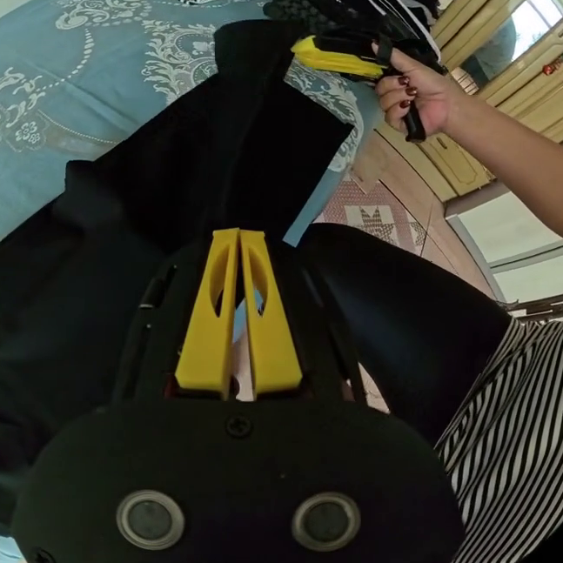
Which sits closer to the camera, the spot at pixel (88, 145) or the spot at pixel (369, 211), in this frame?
The spot at pixel (88, 145).
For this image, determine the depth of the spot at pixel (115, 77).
353 millimetres.
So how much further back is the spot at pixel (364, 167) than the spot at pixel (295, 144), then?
1201 millimetres.
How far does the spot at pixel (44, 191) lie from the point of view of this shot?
298 millimetres.
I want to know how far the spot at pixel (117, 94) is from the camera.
356 millimetres.
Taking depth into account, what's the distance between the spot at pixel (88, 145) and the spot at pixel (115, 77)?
217 millimetres.
